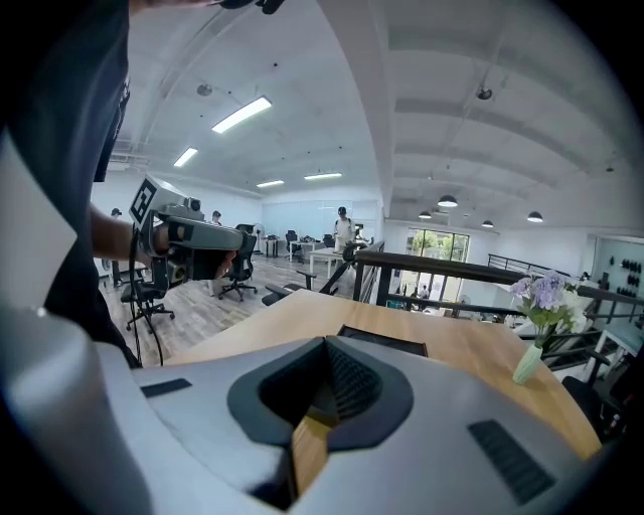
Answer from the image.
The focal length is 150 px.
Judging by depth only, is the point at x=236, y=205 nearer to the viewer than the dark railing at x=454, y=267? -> nope
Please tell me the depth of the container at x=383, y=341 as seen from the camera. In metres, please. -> 0.379 metres
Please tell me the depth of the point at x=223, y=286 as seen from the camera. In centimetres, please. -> 249.0 centimetres
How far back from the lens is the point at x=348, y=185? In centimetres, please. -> 515.8 centimetres
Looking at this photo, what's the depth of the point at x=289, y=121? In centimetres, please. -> 271.5 centimetres
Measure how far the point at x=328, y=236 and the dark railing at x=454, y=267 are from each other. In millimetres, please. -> 4497 millimetres
